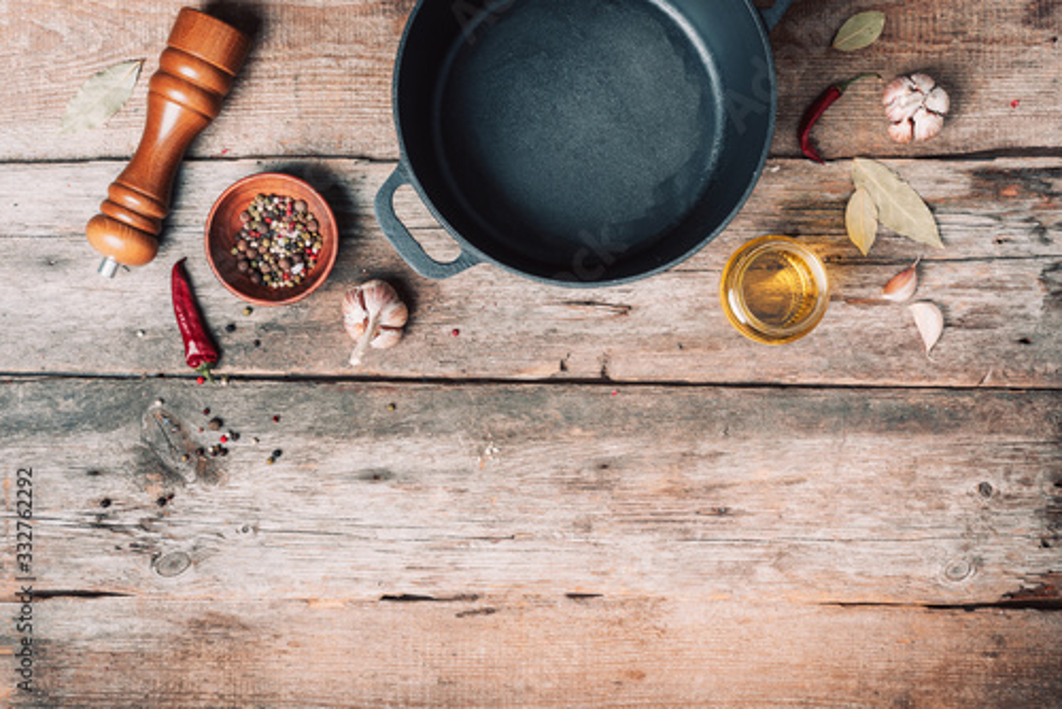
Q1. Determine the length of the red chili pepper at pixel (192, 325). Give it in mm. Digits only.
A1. 76

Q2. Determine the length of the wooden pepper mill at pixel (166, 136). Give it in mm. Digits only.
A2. 165

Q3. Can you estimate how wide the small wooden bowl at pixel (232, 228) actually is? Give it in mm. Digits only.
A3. 82

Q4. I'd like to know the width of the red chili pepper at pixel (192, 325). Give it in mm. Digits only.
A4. 15

